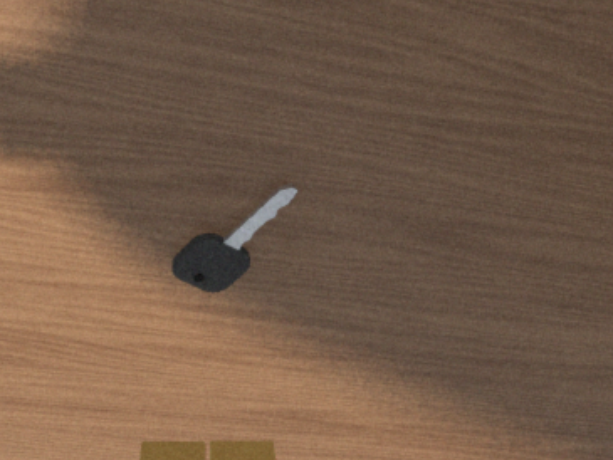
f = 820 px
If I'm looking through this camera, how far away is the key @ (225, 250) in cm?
24.4 cm.
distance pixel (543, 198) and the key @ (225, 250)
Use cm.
9.4 cm.
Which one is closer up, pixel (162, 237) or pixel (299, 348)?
Pixel (162, 237).
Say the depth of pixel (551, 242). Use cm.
26.4 cm.
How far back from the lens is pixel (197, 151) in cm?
22.0 cm.
